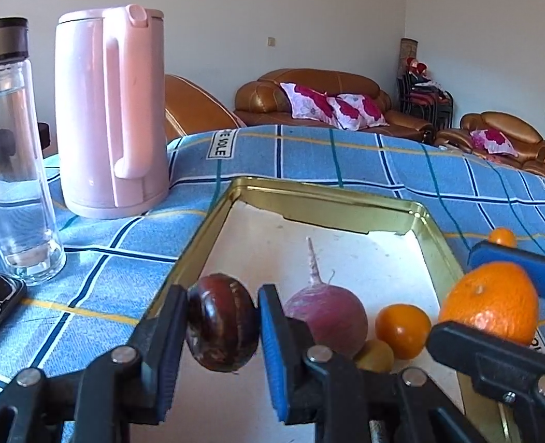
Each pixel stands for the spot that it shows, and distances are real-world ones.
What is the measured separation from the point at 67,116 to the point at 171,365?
29.5 cm

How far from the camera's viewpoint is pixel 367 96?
299.0cm

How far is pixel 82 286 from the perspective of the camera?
0.704ft

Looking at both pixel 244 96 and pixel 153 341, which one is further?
pixel 244 96

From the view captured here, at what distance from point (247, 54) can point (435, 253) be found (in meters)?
2.75

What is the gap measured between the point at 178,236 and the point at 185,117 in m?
0.99

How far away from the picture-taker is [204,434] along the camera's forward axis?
0.13 meters

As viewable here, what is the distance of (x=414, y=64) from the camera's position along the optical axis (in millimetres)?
3508

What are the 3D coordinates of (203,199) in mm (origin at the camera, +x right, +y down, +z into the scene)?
(-79, -25, 359)

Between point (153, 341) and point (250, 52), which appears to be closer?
point (153, 341)

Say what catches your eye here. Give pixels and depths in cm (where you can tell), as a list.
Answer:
- blue checked cloth (334, 156): 42.2 cm
- dark brown round fruit (223, 323): 10.3 cm
- small olive fruit (375, 356): 16.2 cm
- gold-rimmed tray (334, 197): 30.7 cm
- pink kettle (112, 114): 25.0 cm
- glass bottle (9, 151)

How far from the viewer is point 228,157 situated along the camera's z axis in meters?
0.40

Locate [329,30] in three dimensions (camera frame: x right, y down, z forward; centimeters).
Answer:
(68.7, -202.9, 294.5)

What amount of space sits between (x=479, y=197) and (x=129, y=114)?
471 mm

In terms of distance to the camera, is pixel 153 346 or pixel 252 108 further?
pixel 252 108

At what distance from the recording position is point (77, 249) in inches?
10.01

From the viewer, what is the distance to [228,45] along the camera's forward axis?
7.804 feet

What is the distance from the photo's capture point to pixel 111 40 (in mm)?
212
